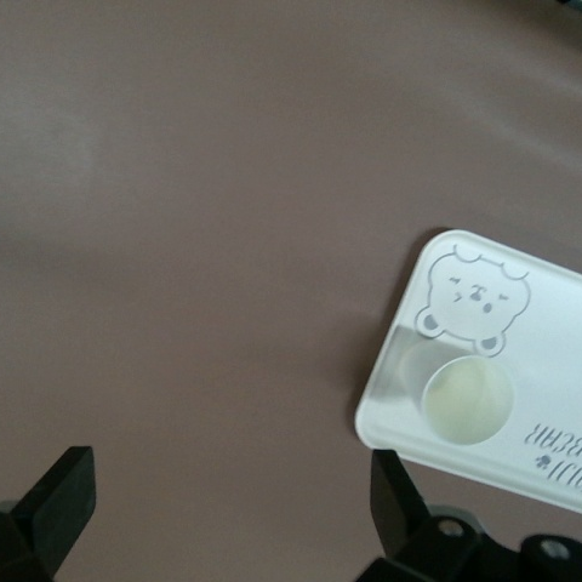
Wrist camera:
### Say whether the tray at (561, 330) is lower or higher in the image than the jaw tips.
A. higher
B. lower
A

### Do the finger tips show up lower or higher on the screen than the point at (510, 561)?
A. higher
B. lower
A

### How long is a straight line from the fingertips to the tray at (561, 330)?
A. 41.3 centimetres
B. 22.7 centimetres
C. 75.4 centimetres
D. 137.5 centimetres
A

